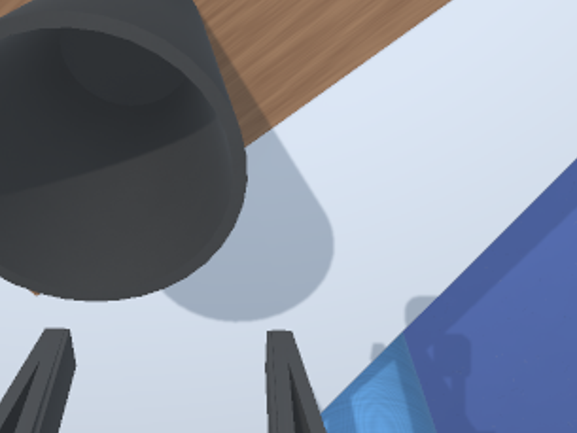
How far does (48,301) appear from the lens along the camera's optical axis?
249 millimetres

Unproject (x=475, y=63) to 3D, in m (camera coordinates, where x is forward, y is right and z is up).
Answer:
(0.210, 0.059, 0.049)

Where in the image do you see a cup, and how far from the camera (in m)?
[84, 140], 0.181 m

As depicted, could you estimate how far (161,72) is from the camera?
0.196 meters

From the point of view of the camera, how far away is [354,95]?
212 millimetres

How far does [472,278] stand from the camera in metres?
1.078

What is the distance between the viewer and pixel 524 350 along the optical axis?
1182 mm

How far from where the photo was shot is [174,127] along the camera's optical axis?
0.605 ft

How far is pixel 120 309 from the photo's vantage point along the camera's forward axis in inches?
10.03

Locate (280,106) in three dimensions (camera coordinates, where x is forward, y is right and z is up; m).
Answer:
(0.211, -0.003, 0.036)

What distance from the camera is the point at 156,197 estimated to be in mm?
165
